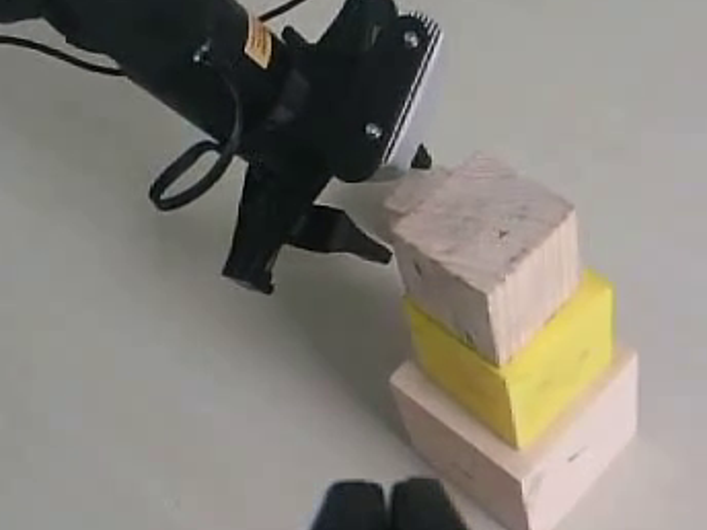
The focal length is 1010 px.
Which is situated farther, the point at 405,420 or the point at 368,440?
the point at 368,440

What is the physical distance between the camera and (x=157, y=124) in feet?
2.40

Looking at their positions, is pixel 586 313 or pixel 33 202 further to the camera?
pixel 33 202

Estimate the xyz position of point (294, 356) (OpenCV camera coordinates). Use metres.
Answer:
(-0.034, 0.053, 0.587)

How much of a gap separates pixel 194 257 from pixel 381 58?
0.827 ft

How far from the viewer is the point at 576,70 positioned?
673 mm

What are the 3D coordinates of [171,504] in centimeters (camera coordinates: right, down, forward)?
(-9.8, 13.0, 55.0)

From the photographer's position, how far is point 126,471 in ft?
1.86

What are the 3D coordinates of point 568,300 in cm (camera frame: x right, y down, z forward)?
(8.6, 1.4, 40.2)

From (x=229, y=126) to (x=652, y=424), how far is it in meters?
0.26

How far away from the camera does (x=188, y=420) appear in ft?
1.90

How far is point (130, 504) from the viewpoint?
0.56m

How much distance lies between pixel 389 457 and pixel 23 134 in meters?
0.39

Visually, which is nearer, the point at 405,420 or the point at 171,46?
the point at 171,46

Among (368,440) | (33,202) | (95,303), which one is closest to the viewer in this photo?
(368,440)

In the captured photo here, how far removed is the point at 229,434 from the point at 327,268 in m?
0.12

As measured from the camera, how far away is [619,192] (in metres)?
0.61

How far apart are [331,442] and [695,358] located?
0.651 ft

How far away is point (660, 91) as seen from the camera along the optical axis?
25.43 inches

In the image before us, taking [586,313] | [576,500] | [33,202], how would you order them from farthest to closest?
[33,202], [576,500], [586,313]

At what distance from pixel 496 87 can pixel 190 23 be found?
30.6cm

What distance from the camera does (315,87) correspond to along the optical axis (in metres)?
0.46

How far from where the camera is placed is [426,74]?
0.43 metres
